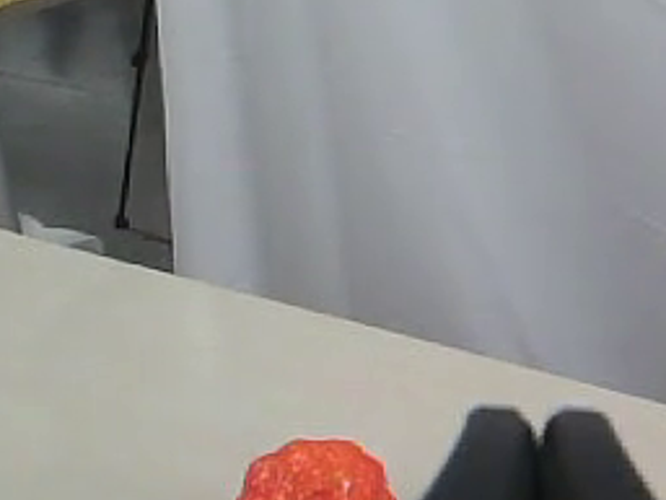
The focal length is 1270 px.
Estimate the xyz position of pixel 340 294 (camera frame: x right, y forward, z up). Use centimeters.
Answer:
(0.9, 137.4, -4.7)

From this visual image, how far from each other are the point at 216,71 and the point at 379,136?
0.627 feet

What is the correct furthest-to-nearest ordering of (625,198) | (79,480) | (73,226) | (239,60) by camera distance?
(73,226) → (239,60) → (625,198) → (79,480)

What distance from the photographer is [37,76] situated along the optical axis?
403.9 centimetres

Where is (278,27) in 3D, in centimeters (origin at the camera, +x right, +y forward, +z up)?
(-5.3, 127.1, 22.0)

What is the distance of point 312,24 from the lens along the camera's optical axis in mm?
1246

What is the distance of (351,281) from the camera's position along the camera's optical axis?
53.56 inches

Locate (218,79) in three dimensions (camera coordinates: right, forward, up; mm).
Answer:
(-115, 1319, 174)

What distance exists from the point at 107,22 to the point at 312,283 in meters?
2.756

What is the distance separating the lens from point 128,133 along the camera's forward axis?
11.581 feet

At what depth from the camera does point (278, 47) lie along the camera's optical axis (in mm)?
1283

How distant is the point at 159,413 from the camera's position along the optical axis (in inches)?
33.75

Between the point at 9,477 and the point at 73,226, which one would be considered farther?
the point at 73,226

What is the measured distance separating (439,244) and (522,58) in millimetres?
209

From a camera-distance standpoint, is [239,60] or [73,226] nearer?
[239,60]

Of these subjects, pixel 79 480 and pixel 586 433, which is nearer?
pixel 586 433

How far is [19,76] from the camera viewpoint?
13.365 feet

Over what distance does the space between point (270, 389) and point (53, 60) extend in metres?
3.321

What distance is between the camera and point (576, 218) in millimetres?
1203

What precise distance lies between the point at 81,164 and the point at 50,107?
1.684 ft

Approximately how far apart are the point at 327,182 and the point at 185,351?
1.421ft

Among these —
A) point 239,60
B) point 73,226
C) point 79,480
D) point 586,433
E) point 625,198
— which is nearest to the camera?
point 586,433

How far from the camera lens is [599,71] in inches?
44.35
